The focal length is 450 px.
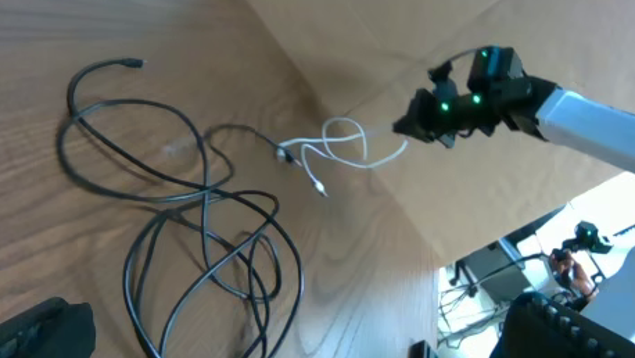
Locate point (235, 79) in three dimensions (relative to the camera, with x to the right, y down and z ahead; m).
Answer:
(-0.130, -0.156, 0.699)

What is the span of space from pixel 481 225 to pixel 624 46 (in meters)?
0.425

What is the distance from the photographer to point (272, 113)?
74.1 cm

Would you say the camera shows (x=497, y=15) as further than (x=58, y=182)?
Yes

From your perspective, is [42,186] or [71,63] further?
[71,63]

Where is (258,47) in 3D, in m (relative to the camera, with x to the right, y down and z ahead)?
(-0.113, -0.250, 0.849)

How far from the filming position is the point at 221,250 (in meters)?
0.462

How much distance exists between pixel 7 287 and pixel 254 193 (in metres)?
0.313

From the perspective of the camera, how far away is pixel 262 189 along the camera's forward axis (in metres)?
0.590

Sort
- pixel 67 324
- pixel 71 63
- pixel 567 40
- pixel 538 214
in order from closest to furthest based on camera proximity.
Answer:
pixel 67 324
pixel 71 63
pixel 567 40
pixel 538 214

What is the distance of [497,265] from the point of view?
335.7 cm

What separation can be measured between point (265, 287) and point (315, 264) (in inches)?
4.76

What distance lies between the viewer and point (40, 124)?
1.197ft

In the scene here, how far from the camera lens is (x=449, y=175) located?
96.1cm

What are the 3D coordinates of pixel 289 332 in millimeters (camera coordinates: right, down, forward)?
(-30, 161, 478)

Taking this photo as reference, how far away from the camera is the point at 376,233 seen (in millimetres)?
818

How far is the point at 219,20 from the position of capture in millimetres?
774

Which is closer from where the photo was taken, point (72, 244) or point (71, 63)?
point (72, 244)

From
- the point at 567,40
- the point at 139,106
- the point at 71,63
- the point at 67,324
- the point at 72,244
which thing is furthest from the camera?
the point at 567,40

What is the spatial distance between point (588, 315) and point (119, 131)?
506 mm

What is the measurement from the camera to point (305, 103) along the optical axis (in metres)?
0.885

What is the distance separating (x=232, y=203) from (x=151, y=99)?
150mm

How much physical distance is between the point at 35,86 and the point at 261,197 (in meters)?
0.283
